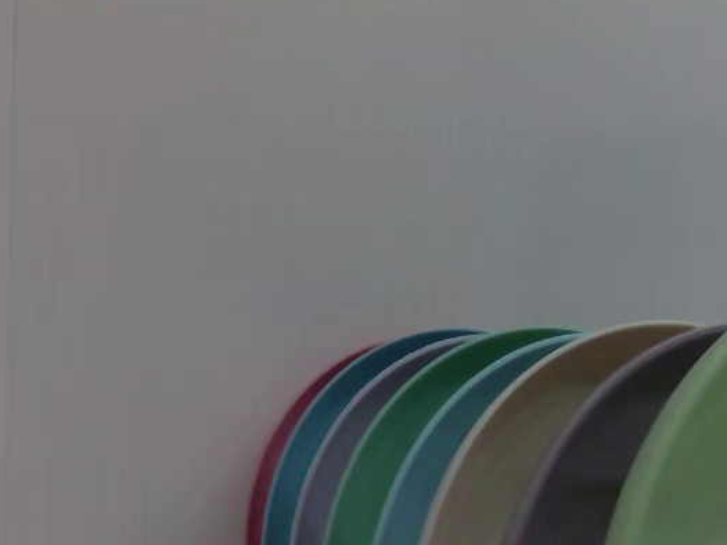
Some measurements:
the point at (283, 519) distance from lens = 36.2 cm
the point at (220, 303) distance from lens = 41.5 cm
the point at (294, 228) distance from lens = 42.3 cm
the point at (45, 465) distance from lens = 39.6 cm
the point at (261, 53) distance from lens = 42.3 cm
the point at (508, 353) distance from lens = 30.8 cm
